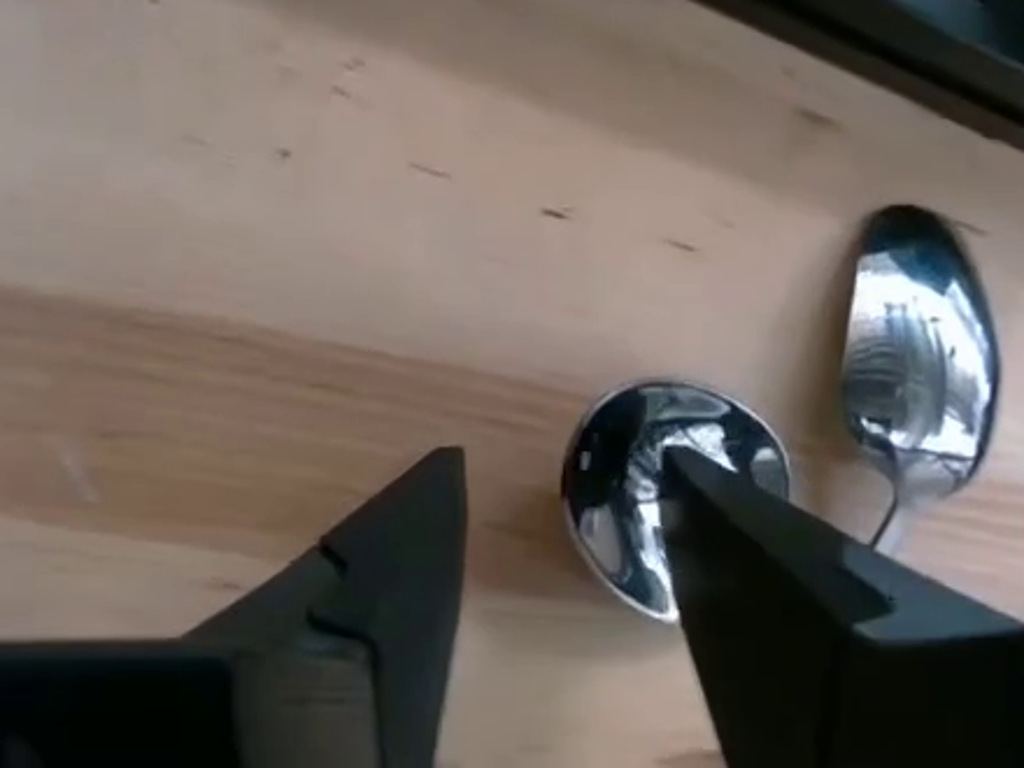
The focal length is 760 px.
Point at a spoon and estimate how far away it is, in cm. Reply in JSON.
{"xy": [922, 361], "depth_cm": 13.2}
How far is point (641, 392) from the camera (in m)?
0.109
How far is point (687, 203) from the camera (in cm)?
12.3
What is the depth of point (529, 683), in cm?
11.7
